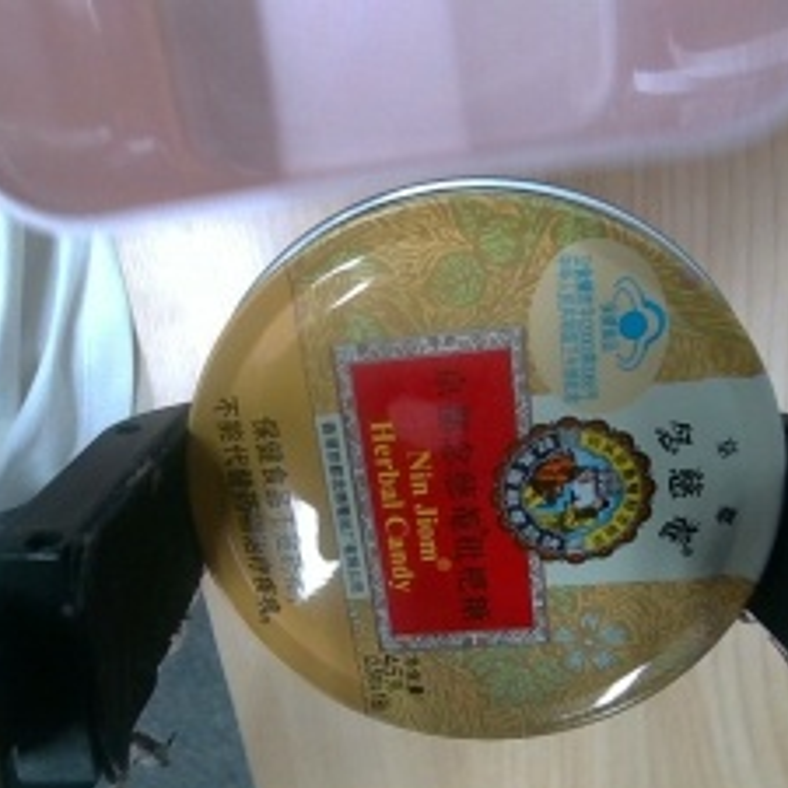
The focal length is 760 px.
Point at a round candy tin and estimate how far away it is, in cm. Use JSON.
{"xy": [488, 460], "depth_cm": 8.3}
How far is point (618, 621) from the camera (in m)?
0.087
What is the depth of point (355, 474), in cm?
8.5
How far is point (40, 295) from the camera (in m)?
0.279
